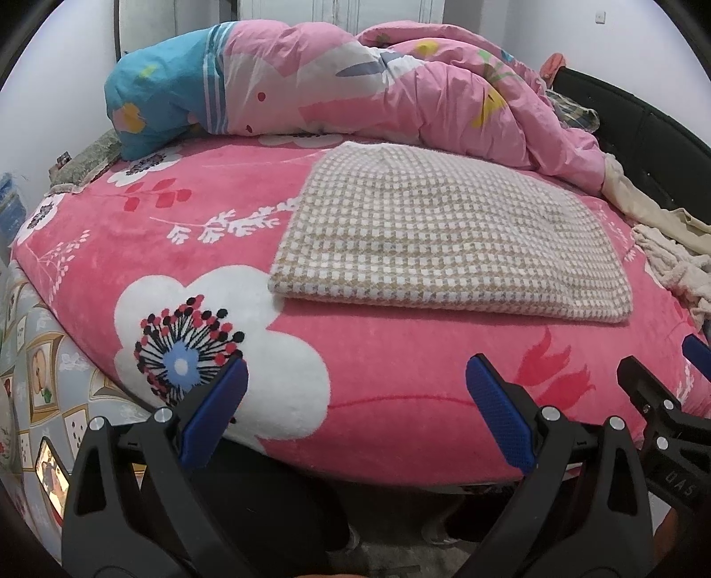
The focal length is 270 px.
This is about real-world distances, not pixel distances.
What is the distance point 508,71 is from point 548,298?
0.560 m

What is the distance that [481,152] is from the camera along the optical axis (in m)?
0.509

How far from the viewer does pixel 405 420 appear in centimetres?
19.1

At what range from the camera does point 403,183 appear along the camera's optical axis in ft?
1.007

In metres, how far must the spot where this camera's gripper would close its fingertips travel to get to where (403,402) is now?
0.095

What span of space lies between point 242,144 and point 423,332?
56.0cm

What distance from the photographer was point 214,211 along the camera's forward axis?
336 millimetres

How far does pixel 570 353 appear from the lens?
21.6 cm

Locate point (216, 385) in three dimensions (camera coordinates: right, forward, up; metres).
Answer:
(-0.050, 0.084, -0.036)

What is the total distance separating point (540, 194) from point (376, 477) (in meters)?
0.414

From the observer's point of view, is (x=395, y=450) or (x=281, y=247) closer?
(x=395, y=450)

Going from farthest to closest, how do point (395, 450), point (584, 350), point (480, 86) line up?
1. point (480, 86)
2. point (584, 350)
3. point (395, 450)

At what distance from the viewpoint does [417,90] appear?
433 millimetres

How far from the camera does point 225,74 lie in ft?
1.360

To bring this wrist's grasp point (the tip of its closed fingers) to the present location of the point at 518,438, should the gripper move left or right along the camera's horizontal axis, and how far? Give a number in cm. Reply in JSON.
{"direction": "right", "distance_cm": 5.0}

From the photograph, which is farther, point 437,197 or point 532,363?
point 437,197

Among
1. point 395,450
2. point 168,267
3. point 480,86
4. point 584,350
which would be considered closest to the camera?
point 395,450

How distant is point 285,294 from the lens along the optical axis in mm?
230

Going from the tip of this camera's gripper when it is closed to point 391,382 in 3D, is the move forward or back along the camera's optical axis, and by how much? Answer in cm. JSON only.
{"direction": "forward", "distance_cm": 7.4}

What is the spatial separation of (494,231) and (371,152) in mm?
221

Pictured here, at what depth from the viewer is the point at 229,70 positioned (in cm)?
40.9

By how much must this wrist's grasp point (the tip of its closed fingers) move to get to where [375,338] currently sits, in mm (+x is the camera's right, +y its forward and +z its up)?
(15, 95, -10)

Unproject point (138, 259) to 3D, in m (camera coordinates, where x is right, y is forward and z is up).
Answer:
(-0.278, 0.265, 0.031)

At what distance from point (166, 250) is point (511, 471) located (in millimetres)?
446

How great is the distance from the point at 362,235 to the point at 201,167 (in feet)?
1.322

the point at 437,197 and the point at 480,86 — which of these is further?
the point at 480,86

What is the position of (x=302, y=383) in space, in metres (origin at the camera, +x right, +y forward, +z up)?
(-0.043, 0.203, -0.079)
